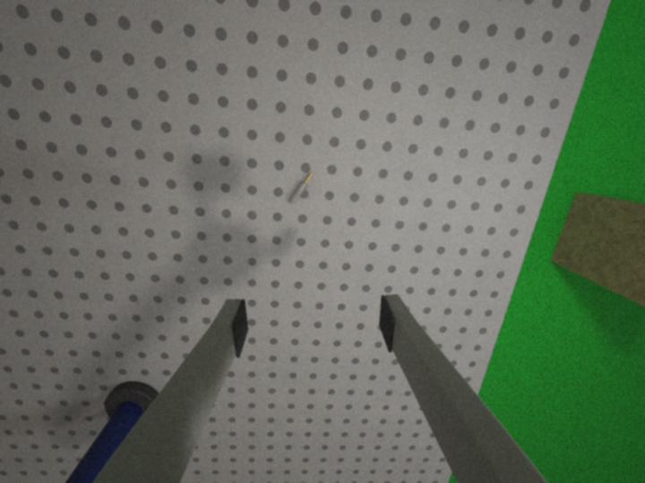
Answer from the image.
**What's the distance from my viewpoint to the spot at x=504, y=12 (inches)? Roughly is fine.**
14 inches

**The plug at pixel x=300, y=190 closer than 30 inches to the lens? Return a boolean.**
true

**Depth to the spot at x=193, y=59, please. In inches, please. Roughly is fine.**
14 inches

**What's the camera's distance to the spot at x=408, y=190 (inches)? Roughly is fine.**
17 inches

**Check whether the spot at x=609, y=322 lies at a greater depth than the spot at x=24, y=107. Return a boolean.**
true

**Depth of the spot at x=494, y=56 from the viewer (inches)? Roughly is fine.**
15 inches

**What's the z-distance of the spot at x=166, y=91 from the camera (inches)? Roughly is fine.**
14 inches

